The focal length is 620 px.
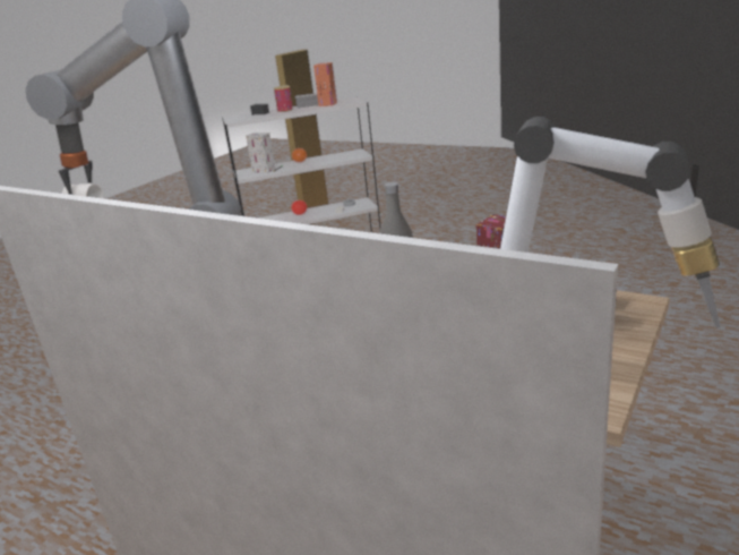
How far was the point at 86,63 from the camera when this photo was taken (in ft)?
4.85

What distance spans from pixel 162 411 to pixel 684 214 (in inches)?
43.20

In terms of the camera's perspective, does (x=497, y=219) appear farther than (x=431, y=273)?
Yes

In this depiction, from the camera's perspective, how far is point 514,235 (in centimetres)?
112.3

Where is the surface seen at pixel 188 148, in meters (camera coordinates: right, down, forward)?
(-0.444, -0.315, 1.523)

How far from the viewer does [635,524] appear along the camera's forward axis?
73.80 inches

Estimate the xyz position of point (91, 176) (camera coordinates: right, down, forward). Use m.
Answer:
(-0.761, -0.277, 1.701)

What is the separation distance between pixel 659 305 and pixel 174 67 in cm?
122.3

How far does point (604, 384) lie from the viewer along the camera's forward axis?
2.494ft

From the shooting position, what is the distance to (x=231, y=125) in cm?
275.9

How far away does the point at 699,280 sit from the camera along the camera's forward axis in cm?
103.5

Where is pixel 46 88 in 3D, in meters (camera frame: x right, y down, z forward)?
(-0.783, -0.458, 1.507)

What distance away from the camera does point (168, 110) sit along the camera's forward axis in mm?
1494

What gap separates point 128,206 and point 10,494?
1.71 meters

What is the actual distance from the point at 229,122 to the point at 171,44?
1.35 metres

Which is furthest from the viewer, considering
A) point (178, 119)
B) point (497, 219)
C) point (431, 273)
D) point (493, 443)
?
point (178, 119)

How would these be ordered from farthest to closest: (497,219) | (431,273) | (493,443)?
(497,219)
(493,443)
(431,273)

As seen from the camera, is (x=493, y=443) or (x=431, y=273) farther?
(x=493, y=443)

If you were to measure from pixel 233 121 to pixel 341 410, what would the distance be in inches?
80.40

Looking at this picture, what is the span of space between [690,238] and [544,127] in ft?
0.99

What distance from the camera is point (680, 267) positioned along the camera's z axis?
40.69 inches

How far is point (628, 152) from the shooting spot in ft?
3.31
